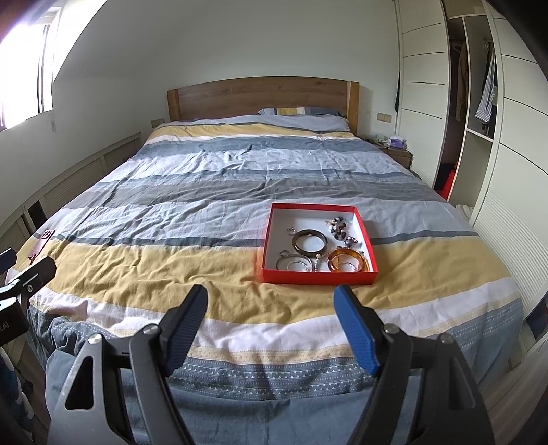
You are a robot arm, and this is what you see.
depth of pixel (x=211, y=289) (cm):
33.8
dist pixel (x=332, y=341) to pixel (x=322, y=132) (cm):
159.2
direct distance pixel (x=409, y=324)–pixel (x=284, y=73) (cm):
208.3
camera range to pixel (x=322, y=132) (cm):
150.8
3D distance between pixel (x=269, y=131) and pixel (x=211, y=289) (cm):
138.3
